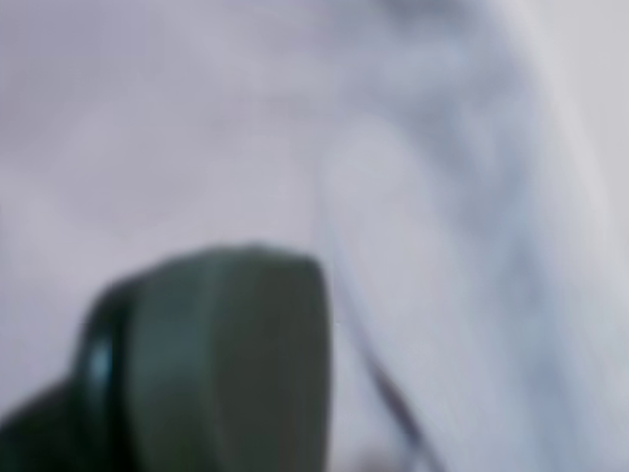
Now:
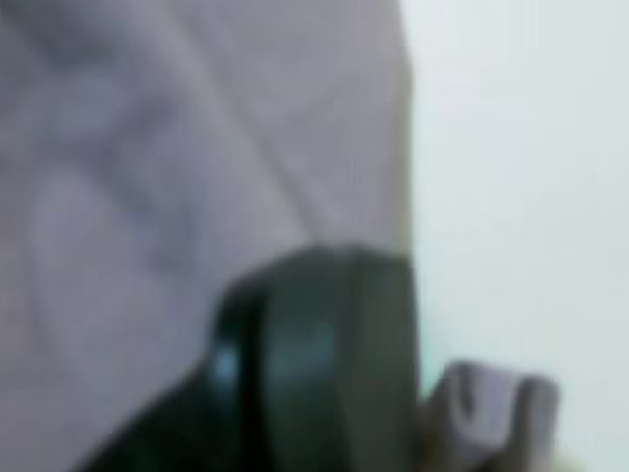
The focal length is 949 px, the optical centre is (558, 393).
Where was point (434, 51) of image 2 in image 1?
out of view
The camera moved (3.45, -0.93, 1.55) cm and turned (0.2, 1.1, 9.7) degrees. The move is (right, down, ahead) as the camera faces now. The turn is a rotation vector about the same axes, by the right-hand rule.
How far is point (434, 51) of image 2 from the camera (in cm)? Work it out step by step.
Same point in image 1: out of view, so can't triangulate
Estimated depth ≈ 16.1 cm
